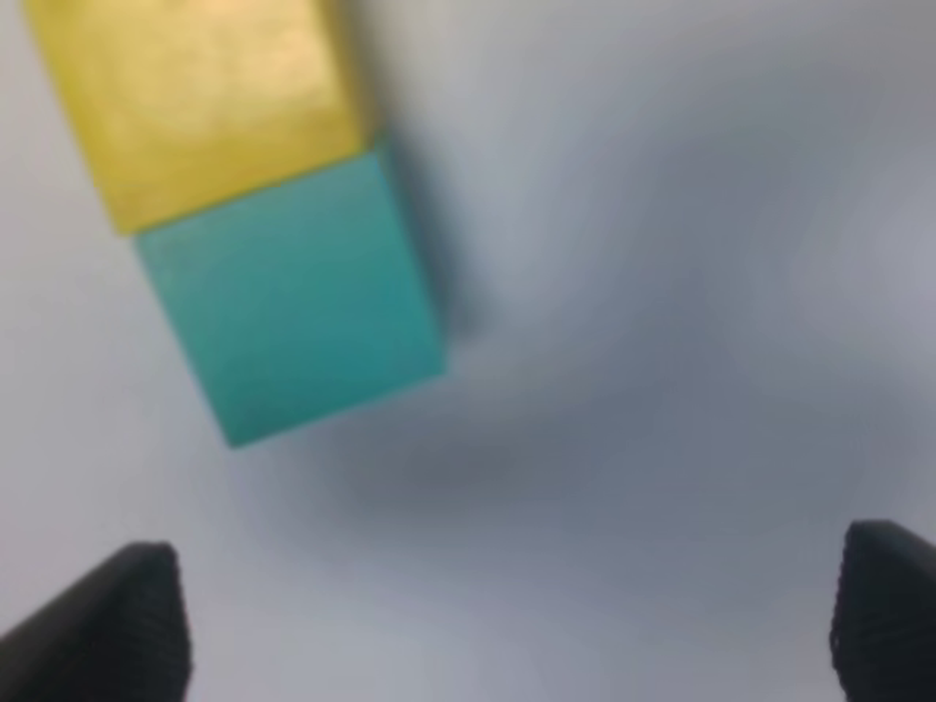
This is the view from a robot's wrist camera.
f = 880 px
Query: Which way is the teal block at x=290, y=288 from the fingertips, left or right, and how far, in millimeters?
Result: left by 32mm
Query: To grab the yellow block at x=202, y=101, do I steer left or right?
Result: left
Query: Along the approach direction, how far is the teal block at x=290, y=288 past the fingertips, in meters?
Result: around 0.03m
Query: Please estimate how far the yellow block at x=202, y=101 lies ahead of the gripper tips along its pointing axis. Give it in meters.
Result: around 0.03m
